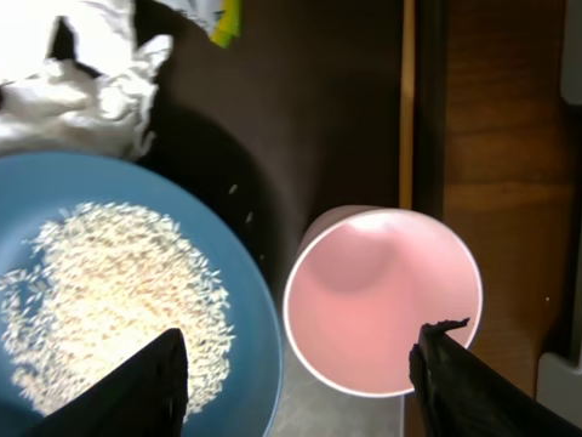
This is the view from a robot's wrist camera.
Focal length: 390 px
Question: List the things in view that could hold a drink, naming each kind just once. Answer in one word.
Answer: Cup

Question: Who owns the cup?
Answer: Can't tell from the photo.

Question: Distance of the crumpled tissue at (30, 90) relative to the pink cup at (381, 301)?
Answer: around 8.2 in

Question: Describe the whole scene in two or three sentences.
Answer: A blue dish holding what looks like grains of rice sits beside a pink container with a white rim, with the dark fingers of a gripper in front of them. Crumpled white material lies at the top left, and a thin wooden strip runs down from the top. The surface is dark in the middle and brown wood on the right.

Question: what depth is the crumpled tissue at (30, 90) at
Answer: around 7.6 in

